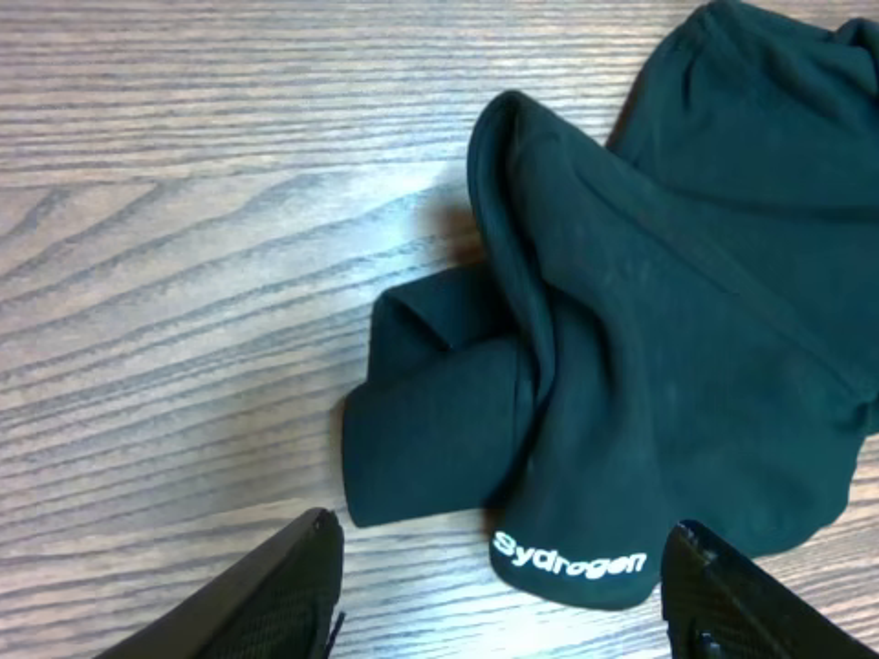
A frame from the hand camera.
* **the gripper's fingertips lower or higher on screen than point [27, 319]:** Lower.
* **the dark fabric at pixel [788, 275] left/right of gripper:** Right.
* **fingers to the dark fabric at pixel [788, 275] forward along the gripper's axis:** 17 centimetres.
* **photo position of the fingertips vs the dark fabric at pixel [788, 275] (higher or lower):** Lower.
